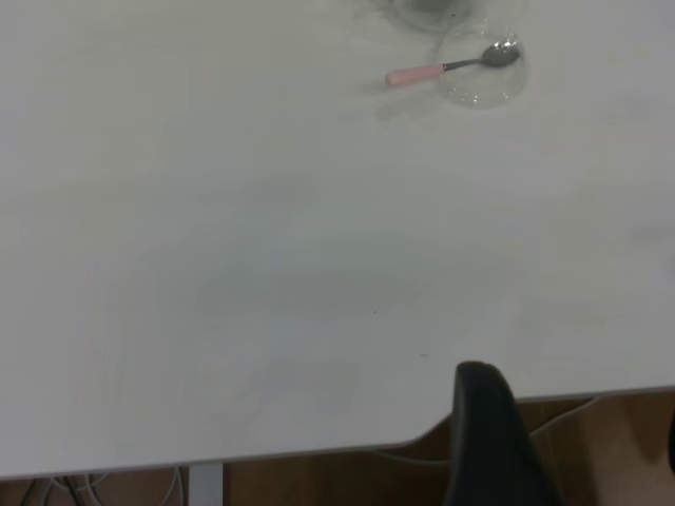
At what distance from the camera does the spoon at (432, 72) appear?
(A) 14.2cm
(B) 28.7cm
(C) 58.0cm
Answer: C
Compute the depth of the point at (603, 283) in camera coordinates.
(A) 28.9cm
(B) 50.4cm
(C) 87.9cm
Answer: B
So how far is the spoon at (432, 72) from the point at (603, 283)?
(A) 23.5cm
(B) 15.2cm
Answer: A
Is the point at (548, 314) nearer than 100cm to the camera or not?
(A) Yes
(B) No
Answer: A
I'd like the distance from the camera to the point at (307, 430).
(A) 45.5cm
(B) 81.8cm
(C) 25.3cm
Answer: A
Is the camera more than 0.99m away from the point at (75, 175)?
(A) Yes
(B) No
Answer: B
